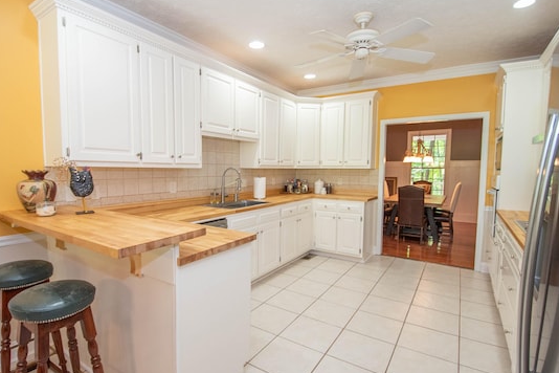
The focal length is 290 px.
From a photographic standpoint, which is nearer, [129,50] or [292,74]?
[129,50]

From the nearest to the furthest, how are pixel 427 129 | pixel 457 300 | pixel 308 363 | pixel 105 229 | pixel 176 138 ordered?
1. pixel 105 229
2. pixel 308 363
3. pixel 176 138
4. pixel 457 300
5. pixel 427 129

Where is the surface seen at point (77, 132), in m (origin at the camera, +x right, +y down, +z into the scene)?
(-1.38, -0.37, 1.89)

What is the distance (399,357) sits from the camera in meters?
2.16

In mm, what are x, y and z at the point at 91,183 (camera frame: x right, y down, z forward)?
(-1275, -18, 1879)

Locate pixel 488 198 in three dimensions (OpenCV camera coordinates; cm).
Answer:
(265, 15, 390)

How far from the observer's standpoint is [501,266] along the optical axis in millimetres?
2590

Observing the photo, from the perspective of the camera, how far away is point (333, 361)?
81.6 inches

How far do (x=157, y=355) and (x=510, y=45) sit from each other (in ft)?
14.1

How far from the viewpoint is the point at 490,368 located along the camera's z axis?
2.09 meters

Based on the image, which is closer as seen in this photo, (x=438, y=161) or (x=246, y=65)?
(x=246, y=65)

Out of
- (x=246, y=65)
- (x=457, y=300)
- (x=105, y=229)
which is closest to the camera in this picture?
(x=105, y=229)

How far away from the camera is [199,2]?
2.32m

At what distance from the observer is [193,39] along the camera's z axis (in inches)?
119

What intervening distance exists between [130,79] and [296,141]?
277cm

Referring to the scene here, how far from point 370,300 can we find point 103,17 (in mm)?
3374

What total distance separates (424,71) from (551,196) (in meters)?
3.52

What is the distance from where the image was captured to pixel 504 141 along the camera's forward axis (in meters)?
3.11

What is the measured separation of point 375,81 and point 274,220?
2.65m

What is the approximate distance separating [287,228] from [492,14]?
2.92 m

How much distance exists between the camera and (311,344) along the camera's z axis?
226 cm

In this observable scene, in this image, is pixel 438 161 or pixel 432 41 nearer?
pixel 432 41

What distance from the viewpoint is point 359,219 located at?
406 centimetres
